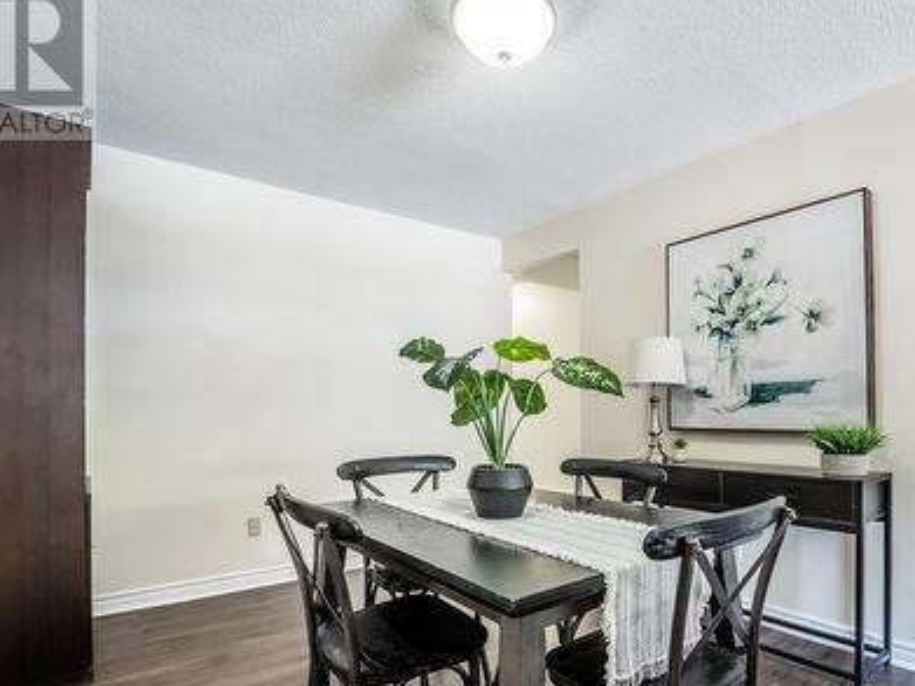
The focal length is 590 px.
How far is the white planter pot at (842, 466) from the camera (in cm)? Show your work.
Edges: (820, 464), (871, 465)
Real size ≈ 19.9 cm
Size in the image = √((871 - 820)² + (465 - 464)²) = 51 px
Distance from the camera = focal length × real size / size in the image = 590 × 19.9 / 51 = 230.2 cm
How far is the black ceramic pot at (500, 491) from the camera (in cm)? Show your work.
Edges: (467, 489), (532, 489)
Real size ≈ 21.0 cm
Size in the image = 532 - 467 = 65 px
Distance from the camera = focal length × real size / size in the image = 590 × 21.0 / 65 = 190.6 cm
